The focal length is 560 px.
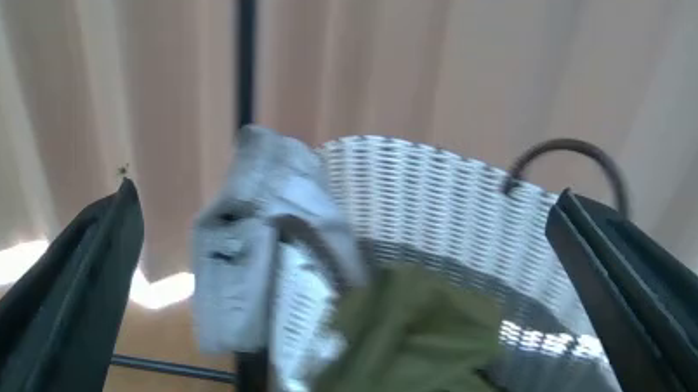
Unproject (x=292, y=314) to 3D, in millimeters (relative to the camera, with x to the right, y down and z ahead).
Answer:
(-45, 94, 439)

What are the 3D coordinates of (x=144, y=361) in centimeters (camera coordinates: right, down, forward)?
(-31.8, 25.9, 84.2)

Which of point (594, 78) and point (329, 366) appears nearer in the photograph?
point (329, 366)

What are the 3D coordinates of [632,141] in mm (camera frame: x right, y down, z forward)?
(461, -87, 957)

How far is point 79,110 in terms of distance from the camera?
2.843ft

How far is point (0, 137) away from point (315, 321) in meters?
0.767

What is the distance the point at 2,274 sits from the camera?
967mm

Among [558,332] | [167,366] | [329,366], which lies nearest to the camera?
[329,366]

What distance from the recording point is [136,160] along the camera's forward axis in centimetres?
93.1

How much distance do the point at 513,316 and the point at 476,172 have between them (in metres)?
0.174

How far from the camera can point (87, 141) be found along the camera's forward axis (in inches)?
35.51

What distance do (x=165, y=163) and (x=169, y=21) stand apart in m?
0.241

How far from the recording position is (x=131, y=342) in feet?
2.871

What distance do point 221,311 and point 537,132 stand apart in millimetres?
639

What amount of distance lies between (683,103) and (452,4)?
1.253 feet

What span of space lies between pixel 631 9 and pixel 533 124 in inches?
8.06

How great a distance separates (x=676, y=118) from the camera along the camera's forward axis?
89.6cm

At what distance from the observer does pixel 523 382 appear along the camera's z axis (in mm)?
643

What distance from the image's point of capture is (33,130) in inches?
34.63

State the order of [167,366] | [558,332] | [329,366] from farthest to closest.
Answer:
1. [167,366]
2. [558,332]
3. [329,366]

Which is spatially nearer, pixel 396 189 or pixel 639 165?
pixel 396 189

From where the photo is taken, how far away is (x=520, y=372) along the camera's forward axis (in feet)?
2.117

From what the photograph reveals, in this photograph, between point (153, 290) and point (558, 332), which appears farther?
point (153, 290)
